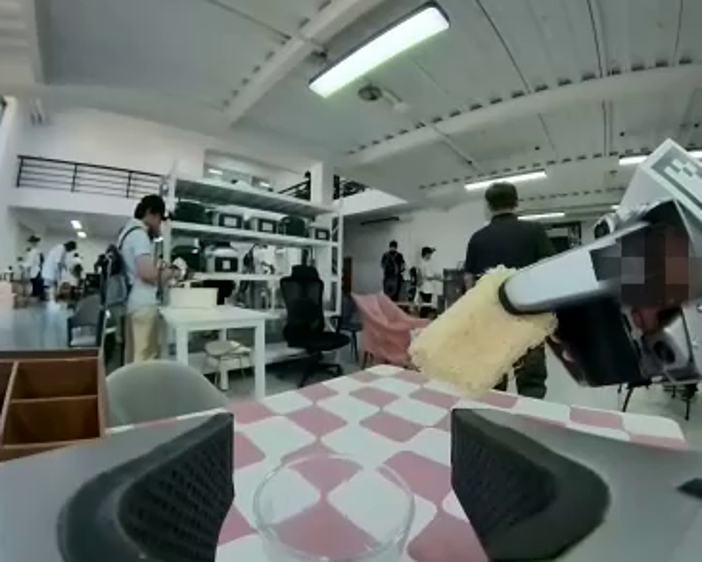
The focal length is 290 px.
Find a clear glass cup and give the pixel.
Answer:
[327,555]

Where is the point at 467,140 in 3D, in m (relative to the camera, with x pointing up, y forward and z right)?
(1.865, 3.494, 1.557)

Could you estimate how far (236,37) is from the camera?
179.2cm

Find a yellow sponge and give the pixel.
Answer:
(482, 332)

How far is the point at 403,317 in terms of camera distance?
3066mm

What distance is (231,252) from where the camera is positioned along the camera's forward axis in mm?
2641

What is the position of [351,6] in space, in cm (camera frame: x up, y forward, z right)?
(172.3, 140.0, 1.5)

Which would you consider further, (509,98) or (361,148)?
(361,148)

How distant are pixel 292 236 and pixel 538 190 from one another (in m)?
4.82

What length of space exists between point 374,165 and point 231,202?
243.5cm

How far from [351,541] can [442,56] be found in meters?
2.91

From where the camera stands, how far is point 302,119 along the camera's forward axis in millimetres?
3139

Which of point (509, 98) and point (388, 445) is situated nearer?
point (388, 445)

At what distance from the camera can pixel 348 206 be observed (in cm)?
536.9

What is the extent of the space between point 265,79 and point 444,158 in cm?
289.1

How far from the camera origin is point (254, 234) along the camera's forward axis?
271.4 cm

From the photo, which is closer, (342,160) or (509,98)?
(509,98)

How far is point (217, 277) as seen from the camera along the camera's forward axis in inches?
94.85

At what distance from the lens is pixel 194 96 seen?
2.52m
